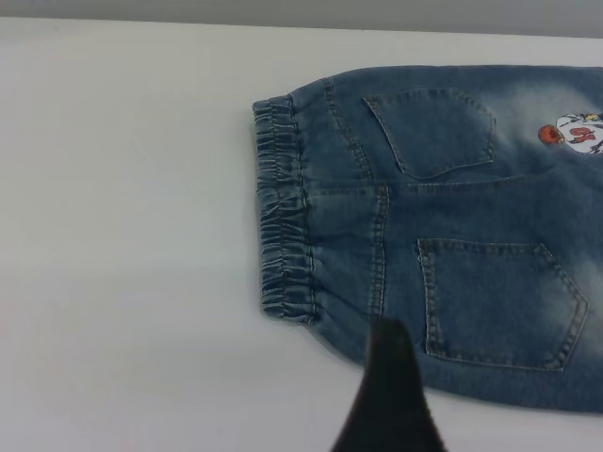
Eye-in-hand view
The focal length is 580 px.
Of the two, pixel column 47, row 102 and pixel column 445, row 244, which one is farther back?
A: pixel column 47, row 102
B: pixel column 445, row 244
A
Give me the difference in range between pixel column 417, row 128 and pixel column 562, row 404, the first being farther.
A: 29.1 centimeters
B: 13.9 centimeters
B
Next: pixel column 368, row 33 or the waistband at column 284, row 217, which is closer to the camera?
A: the waistband at column 284, row 217
B: pixel column 368, row 33
A
Please verify whether the lens is less than 100 centimeters from pixel column 325, row 283.
A: Yes
B: No
A
quick q: pixel column 206, row 50 under 100 centimeters from the cam?
A: Yes
B: No
A
